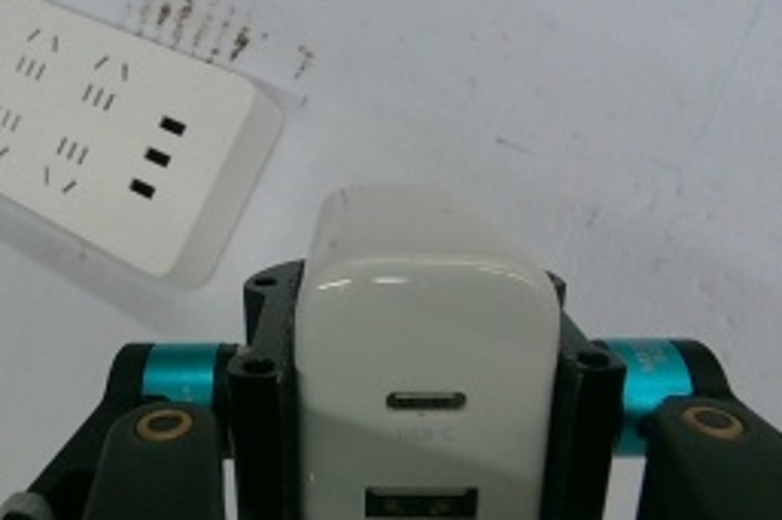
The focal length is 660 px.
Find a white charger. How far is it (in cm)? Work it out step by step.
Location: (430, 311)
Edges: (302, 410), (549, 410)
Size in pixels = 549 − 302 = 247 px
True size ≈ 3.0 cm
Distance = focal length × true size ÷ size in pixels = 660 × 3.0 ÷ 247 = 8.0 cm
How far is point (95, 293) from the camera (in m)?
0.299
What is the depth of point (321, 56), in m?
0.282
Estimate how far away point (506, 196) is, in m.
0.249
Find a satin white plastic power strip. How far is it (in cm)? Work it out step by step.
Location: (117, 132)
Edges: (19, 202), (105, 25)
Size in pixels = √((105 − 19)² + (202 − 25)²) = 197 px
True size ≈ 8.5 cm
Distance = focal length × true size ÷ size in pixels = 660 × 8.5 ÷ 197 = 28.5 cm
